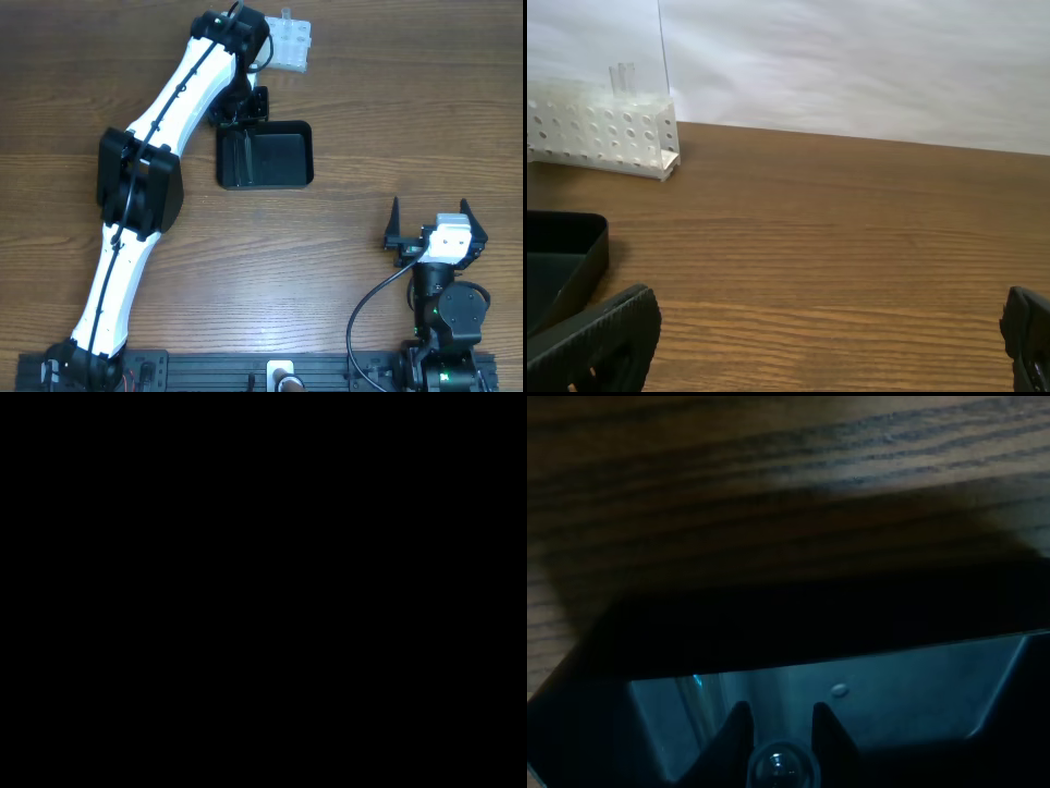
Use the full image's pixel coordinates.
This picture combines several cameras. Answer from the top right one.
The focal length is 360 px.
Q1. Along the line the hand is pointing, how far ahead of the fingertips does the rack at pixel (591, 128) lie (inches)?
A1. about 12.0 in

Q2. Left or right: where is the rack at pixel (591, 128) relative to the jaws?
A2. left

